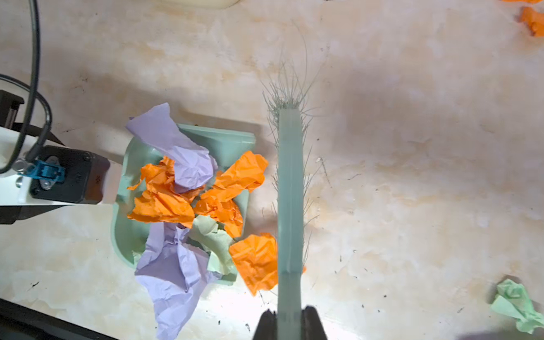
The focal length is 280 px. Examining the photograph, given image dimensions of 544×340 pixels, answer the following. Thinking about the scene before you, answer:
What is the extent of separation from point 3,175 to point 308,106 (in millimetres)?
259

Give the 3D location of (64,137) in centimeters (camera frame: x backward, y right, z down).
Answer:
(-33.1, -23.4, -3.4)

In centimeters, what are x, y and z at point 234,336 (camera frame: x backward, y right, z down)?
(-30.1, -3.9, 16.5)

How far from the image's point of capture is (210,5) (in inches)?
12.63

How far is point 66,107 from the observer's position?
0.333 meters

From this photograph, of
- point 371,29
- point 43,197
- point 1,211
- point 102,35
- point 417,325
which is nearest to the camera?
point 43,197

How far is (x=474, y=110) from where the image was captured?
0.988ft

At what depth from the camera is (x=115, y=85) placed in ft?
1.086

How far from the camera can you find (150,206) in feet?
0.964

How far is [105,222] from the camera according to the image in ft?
1.053

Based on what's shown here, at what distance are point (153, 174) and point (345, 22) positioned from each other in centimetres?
26.8

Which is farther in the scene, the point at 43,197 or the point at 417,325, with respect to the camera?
the point at 417,325

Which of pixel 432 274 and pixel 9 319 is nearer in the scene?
pixel 432 274

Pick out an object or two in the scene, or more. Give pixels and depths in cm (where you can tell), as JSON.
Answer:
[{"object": "teal brush", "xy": [289, 187]}, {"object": "table", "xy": [418, 187], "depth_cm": 29.9}]

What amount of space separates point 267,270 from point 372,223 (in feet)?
0.401

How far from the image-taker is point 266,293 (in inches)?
11.87

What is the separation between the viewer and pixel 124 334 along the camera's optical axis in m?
0.310

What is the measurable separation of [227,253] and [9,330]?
237mm
